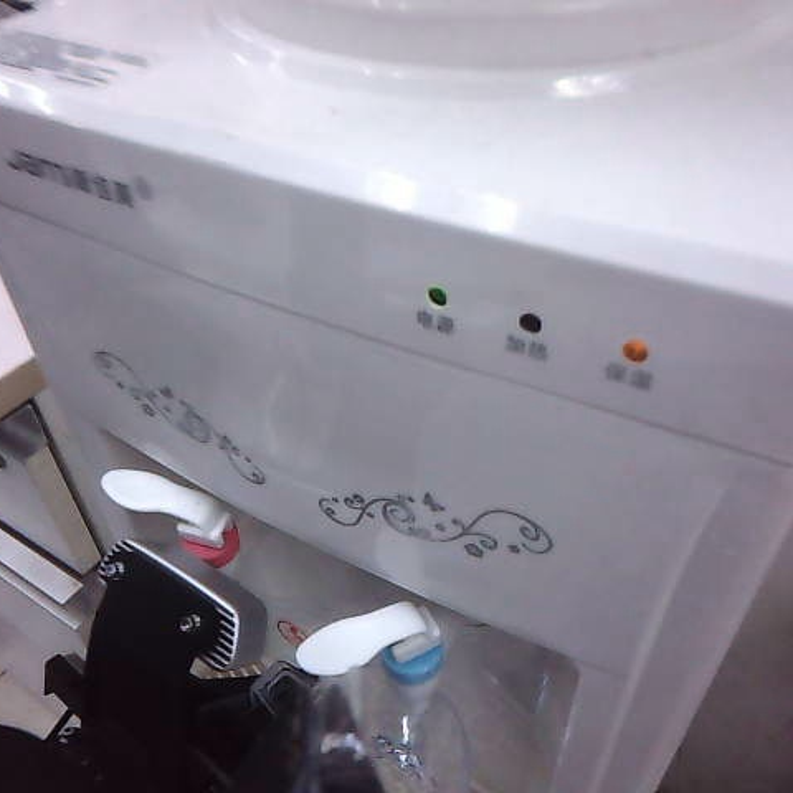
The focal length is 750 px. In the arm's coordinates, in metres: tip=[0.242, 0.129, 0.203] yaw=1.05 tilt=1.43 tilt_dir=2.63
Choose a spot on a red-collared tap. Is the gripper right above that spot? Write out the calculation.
Red-collared tap: at (199, 542)
Spot straight below the gripper: (311, 686)
Gap right in the picture ≈ -0.087 m
Gap up in the picture ≈ 0.161 m
Picture right, in the arm's axes = (cos(yaw), sin(yaw)) = (cos(1.05), sin(1.05)) = (0.498, 0.867)
Picture up, in the arm's axes = (-sin(yaw), cos(yaw)) = (-0.867, 0.498)
Move = gap right × picture right + gap up × picture up = -0.087 × (0.498, 0.867) + 0.161 × (-0.867, 0.498) = (-0.183, 0.005) m
New position = tip + move = (0.242, 0.129) + (-0.183, 0.005) = (0.059, 0.134) m
Distance to move = √((-0.183)² + 0.005²) = 0.183 m
Lined up (within 0.02 m)? 0.183 ≥ 0.02, so no
